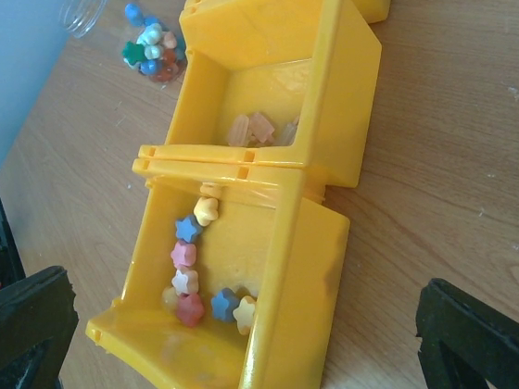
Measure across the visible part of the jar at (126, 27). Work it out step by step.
Physical span ≈ 6.2 cm
Edges: (111, 56), (140, 5)
Span in pixels = √((140 - 111)² + (56 - 5)²) = 59 px
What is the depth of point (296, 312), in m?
0.179
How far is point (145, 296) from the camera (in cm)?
28.4
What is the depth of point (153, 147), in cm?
25.0
